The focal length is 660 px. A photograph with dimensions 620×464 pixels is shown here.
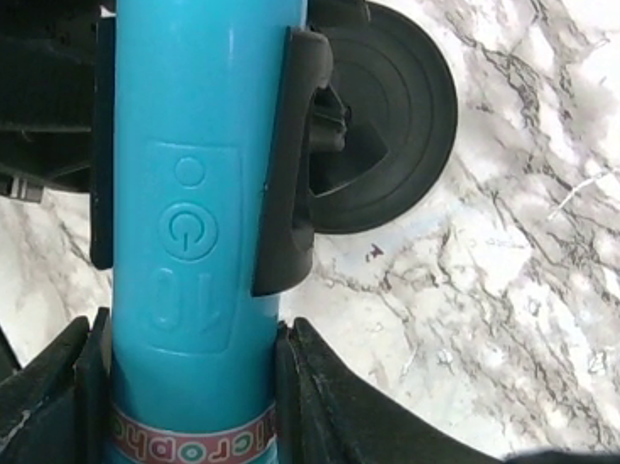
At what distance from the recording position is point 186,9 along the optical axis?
103 millimetres

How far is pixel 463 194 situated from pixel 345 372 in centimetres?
23.5

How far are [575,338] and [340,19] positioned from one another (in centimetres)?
21.8

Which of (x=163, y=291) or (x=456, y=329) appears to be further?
(x=456, y=329)

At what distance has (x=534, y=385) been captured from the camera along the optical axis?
33.2 cm

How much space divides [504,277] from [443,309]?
0.106 ft

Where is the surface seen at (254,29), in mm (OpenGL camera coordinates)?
(-9, 32, -106)

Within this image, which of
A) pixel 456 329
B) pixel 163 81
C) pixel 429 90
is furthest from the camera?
pixel 456 329

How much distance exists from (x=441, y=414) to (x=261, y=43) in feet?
0.891

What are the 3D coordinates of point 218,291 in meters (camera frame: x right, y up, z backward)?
(-0.016, -0.010, -0.114)

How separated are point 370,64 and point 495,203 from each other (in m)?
0.089

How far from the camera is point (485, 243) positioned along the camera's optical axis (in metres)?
0.330

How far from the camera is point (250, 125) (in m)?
0.110

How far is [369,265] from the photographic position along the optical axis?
0.338 meters

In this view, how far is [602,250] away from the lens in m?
0.324

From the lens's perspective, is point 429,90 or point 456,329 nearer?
point 429,90

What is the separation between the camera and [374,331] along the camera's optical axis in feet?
1.115

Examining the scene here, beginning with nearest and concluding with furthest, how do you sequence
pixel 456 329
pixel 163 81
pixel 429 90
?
pixel 163 81
pixel 429 90
pixel 456 329

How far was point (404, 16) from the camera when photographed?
31.4cm

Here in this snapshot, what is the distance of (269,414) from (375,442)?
56 mm

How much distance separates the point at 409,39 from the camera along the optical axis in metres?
0.312

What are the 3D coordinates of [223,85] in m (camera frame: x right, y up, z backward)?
(-0.014, 0.023, -0.106)

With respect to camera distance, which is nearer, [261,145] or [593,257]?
[261,145]
